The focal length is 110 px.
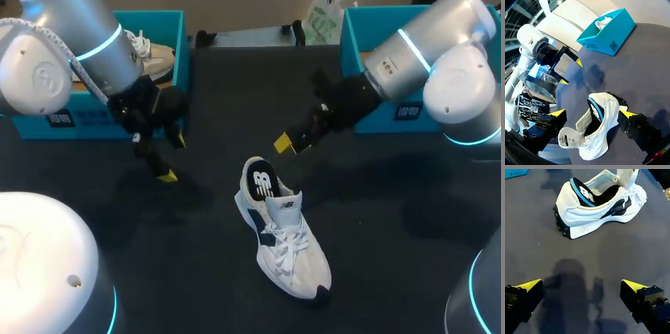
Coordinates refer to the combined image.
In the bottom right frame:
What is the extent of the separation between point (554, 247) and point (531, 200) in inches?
6.63

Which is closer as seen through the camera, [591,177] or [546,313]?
[546,313]

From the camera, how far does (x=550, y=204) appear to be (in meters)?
0.27

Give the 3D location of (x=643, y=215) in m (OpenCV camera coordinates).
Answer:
(0.189, -0.114, 0.313)

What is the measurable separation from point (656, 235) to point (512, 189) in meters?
0.51

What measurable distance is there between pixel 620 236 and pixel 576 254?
124 millimetres

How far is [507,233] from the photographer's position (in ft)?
0.75

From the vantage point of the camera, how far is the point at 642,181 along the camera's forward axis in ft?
1.25

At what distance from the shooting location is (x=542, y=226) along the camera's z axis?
249 millimetres

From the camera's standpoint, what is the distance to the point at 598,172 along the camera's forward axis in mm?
344

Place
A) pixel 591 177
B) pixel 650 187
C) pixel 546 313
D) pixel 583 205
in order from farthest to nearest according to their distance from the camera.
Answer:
pixel 650 187 → pixel 591 177 → pixel 546 313 → pixel 583 205

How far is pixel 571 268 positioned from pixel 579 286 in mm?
43

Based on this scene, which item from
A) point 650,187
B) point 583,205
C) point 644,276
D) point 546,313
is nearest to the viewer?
point 583,205

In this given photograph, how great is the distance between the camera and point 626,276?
248 millimetres

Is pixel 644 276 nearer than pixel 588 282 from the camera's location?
No

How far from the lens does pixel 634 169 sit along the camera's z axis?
15.2 cm

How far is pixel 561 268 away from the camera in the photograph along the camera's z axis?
0.757 ft

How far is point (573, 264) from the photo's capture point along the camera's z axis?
23.8 centimetres

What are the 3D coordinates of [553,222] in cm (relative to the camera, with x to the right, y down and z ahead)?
(-8.6, -7.2, 25.7)

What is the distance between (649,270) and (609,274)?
0.398ft

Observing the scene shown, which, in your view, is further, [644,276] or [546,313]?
[644,276]

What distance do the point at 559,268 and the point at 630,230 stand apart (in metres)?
0.21

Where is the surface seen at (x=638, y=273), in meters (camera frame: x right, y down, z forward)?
(0.131, 0.060, 0.255)
